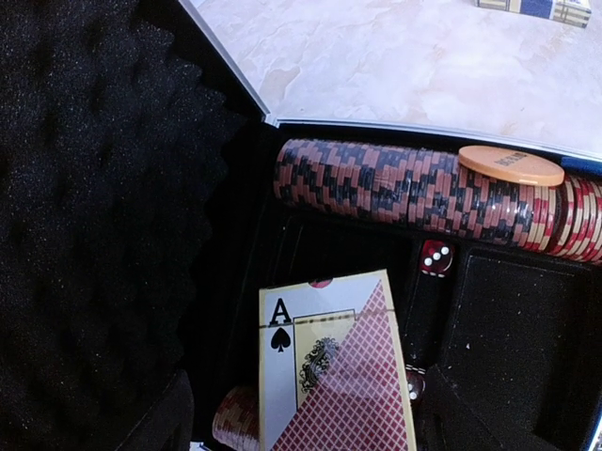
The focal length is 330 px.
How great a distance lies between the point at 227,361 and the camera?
16.0 cm

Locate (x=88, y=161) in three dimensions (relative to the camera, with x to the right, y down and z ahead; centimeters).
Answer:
(-7.0, -2.1, 9.2)

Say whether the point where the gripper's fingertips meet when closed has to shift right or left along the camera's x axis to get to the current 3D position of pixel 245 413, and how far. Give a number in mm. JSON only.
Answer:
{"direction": "left", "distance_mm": 29}

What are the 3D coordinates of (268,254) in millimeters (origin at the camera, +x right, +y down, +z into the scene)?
(-18, 15, 177)

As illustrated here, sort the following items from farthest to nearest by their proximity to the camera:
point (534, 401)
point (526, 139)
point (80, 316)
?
point (526, 139)
point (534, 401)
point (80, 316)

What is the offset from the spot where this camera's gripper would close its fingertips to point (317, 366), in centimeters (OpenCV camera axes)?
(0.6, 1.1, 4.2)

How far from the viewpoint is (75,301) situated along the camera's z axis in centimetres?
9.7

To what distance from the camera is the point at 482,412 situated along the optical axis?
0.207 feet

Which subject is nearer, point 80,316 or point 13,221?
point 13,221

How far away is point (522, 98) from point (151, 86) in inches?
8.05

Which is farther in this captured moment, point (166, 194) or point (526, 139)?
point (526, 139)

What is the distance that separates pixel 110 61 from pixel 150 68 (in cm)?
2.1

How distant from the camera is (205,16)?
0.30 meters

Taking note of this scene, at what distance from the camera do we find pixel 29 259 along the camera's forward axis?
0.247 feet

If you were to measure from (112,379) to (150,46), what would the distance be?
0.452ft

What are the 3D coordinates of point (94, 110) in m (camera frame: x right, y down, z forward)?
(-0.067, -0.037, 0.089)

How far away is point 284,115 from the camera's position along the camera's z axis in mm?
228

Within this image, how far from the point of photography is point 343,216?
0.17m

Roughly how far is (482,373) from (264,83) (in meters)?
0.25

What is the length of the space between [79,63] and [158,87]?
4.1 cm

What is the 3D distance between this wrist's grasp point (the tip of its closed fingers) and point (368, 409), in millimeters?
45

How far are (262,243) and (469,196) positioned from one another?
10.4 cm

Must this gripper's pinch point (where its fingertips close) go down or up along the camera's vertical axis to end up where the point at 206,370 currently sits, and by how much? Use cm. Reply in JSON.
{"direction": "down", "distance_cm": 2.6}

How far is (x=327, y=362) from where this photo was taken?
13.7 centimetres

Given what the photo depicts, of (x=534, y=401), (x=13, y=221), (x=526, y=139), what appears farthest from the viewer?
(x=526, y=139)

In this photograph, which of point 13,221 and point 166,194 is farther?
point 166,194

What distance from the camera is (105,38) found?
0.08 m
